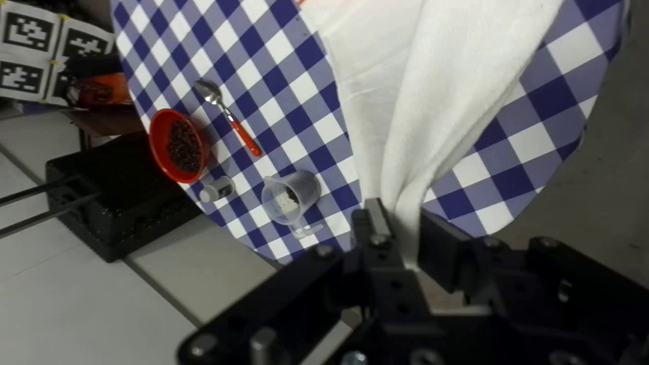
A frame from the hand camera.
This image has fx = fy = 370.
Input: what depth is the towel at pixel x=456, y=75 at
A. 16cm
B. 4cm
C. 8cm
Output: A
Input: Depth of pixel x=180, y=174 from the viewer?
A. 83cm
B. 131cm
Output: A
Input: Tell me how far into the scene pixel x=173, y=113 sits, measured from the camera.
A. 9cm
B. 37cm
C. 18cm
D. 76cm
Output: D
